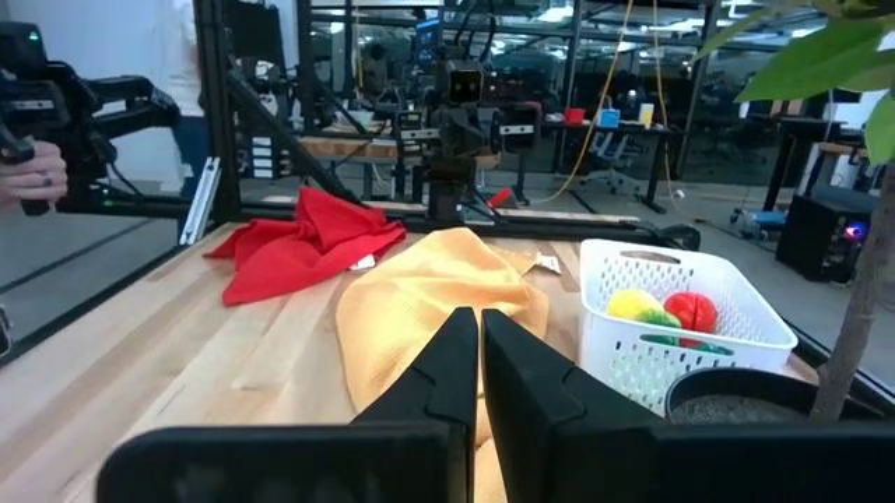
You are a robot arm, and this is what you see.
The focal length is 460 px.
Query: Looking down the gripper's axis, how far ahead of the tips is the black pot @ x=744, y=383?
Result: Close to 116mm.
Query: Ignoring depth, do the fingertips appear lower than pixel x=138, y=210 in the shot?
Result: Yes.
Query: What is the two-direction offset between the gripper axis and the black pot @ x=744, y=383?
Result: The gripper should go 158mm right and 104mm down.
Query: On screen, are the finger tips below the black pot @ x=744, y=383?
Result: No.
